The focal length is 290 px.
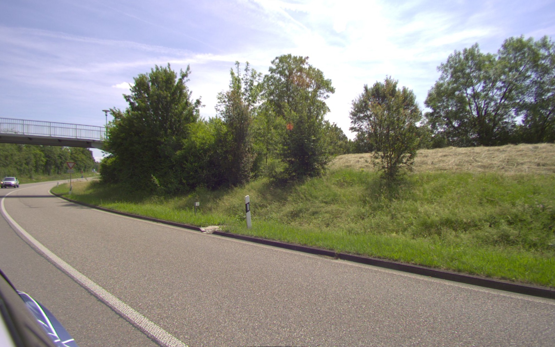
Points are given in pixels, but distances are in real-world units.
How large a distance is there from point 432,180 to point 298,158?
18.2 ft

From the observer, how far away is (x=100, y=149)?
92.3 ft

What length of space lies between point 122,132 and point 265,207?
1812 cm

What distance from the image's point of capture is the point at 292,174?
1361 centimetres

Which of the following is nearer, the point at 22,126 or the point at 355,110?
the point at 22,126

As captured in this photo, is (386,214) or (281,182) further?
(281,182)

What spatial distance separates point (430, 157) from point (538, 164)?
3.82 metres

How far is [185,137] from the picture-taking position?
67.8 feet

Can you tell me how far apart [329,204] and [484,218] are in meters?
4.19

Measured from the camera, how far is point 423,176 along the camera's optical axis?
10157 mm

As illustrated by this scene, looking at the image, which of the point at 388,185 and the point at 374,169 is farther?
the point at 374,169

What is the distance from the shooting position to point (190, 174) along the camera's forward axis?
714 inches

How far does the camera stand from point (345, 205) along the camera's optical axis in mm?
9482

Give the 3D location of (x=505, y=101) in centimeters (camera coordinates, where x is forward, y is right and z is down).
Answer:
(2484, 2004, -596)

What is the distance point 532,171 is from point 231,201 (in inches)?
391

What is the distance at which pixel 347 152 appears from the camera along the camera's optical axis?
1885 centimetres

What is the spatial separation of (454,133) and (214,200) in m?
27.7

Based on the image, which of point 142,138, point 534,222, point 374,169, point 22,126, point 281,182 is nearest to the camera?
point 534,222

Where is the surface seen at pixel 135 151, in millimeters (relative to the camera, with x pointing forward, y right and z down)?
(21773, -10394, -1570)

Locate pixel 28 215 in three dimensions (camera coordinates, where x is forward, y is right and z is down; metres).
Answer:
(11.83, -10.03, 1.72)

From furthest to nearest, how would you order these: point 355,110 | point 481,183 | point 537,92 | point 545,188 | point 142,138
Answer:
1. point 355,110
2. point 537,92
3. point 142,138
4. point 481,183
5. point 545,188

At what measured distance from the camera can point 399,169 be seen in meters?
10.4

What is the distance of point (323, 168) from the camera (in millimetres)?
14697
